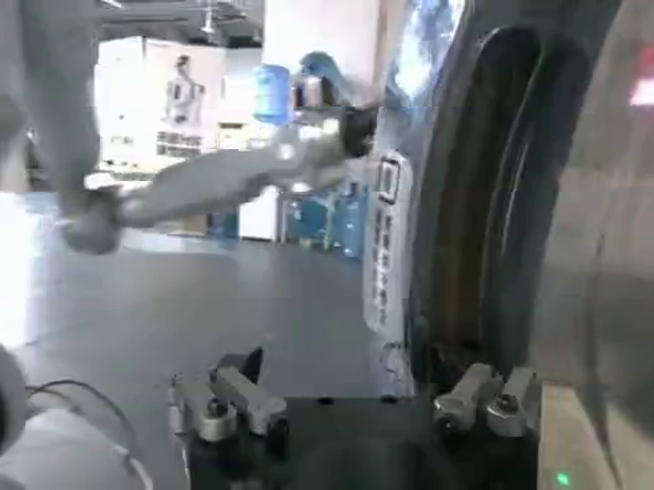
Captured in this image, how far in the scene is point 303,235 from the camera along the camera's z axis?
262.7 cm

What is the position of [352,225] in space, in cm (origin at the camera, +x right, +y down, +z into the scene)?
(13.9, -10.5, 245.6)

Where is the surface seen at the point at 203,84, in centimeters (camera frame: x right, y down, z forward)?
(-73.7, -95.0, 263.2)

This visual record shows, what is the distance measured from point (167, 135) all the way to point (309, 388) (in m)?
2.070

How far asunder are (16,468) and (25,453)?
2.2 cm

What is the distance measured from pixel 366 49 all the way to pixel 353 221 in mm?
1006

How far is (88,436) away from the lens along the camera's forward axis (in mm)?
511

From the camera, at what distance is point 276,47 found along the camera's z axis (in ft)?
8.896

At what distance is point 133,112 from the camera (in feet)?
8.498

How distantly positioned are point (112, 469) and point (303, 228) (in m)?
2.158

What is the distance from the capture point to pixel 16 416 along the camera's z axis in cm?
40.0

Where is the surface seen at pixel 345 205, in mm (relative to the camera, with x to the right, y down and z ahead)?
(103, -218, 2480)

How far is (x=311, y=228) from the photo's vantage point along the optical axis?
2.607 meters

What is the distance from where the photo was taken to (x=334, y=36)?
260.0 centimetres

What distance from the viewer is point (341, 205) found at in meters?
2.498

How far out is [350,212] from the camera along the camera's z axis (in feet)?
8.042
